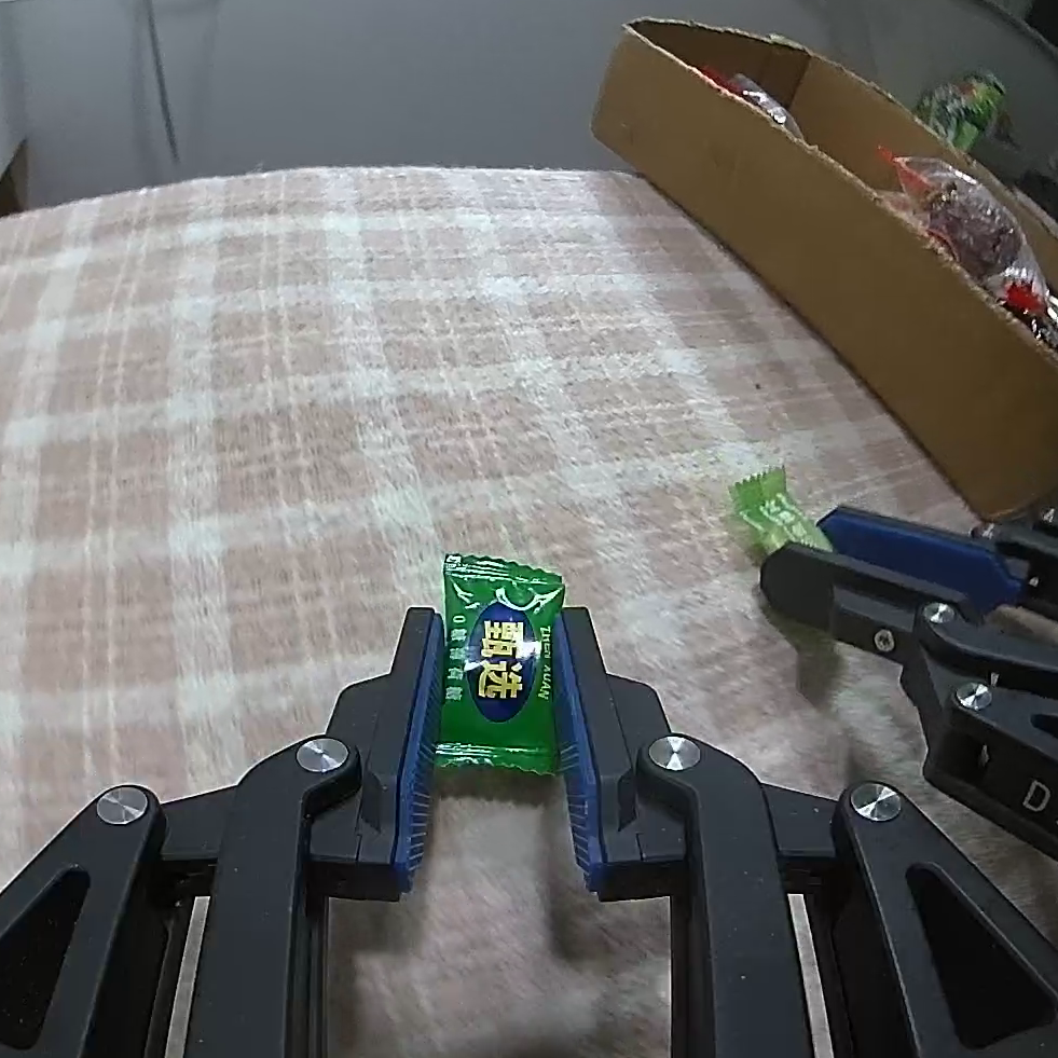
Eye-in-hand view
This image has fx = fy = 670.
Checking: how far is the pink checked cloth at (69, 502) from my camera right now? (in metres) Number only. 0.134
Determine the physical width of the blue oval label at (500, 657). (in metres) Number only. 0.014
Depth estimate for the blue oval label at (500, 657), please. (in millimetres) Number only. 116
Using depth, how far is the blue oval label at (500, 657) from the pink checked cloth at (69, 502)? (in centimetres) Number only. 10.7
